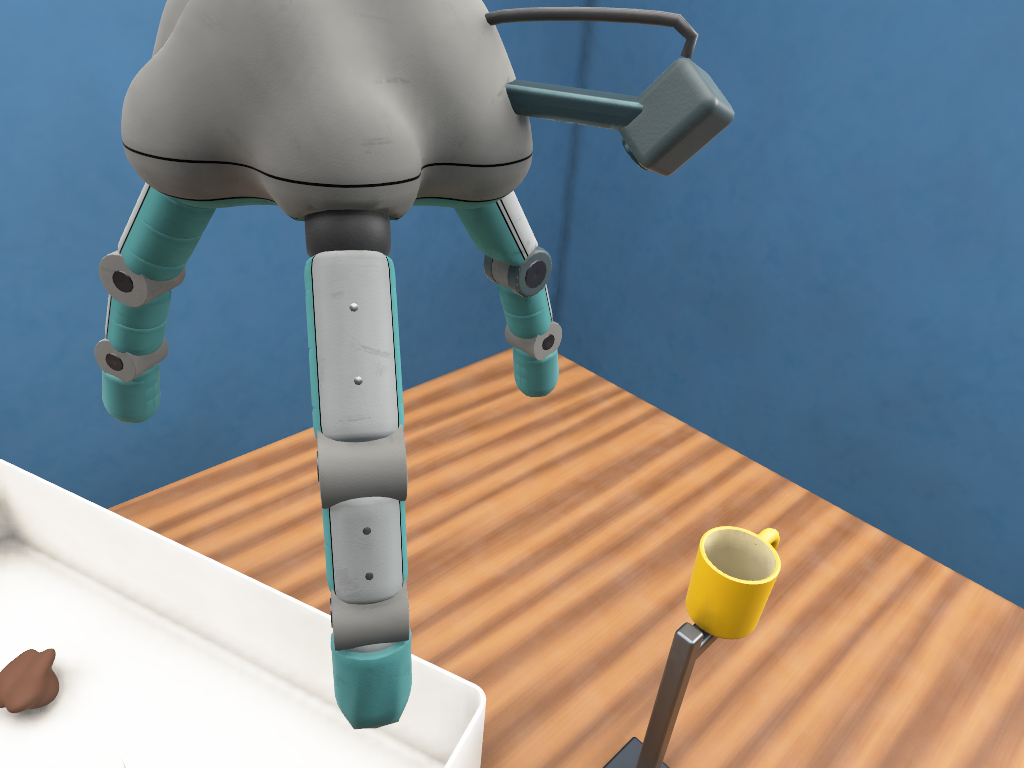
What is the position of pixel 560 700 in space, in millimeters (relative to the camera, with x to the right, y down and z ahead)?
(47, 304, 679)

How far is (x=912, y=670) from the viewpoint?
29.04 inches

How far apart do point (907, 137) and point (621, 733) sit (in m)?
1.50

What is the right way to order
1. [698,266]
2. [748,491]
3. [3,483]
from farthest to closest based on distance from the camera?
[698,266] > [748,491] > [3,483]

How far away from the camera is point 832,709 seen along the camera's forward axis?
69.2 cm

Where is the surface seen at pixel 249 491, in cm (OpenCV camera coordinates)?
(-33.2, 13.6, 89.6)

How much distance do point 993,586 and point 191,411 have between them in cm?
203.5

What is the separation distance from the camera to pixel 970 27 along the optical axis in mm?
1441

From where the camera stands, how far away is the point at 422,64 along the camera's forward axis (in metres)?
0.18

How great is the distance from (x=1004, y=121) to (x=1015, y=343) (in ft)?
1.55

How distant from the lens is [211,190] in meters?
0.18

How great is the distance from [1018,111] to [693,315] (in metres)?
0.93

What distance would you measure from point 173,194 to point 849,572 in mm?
874

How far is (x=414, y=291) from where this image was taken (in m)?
2.07

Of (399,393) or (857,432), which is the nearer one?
(399,393)

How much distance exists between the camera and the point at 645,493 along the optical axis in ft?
3.12

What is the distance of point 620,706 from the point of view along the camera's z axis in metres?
0.68

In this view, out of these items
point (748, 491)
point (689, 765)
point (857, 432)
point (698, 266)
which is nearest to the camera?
point (689, 765)

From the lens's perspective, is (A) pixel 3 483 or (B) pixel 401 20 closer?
(B) pixel 401 20

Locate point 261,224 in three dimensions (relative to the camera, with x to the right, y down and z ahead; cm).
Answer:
(-58.5, -37.2, 165.2)

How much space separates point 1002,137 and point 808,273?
508 mm

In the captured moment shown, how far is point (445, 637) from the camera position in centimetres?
73.0

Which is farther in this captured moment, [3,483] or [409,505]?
[409,505]
